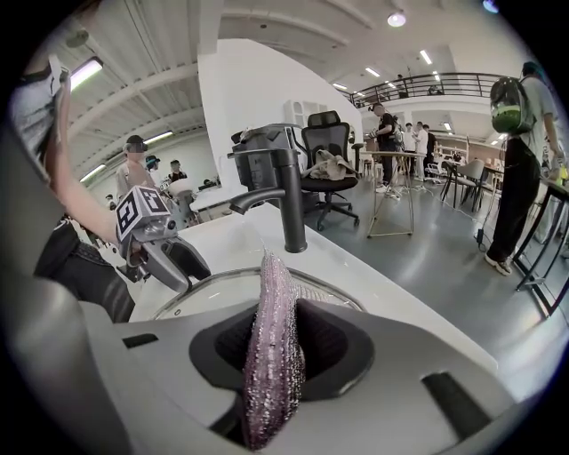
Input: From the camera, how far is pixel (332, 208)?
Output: It's 1.321 meters away.
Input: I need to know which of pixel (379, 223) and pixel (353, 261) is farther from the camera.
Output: Probably pixel (379, 223).
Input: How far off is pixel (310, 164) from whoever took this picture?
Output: Roughly 1.374 meters from the viewpoint.
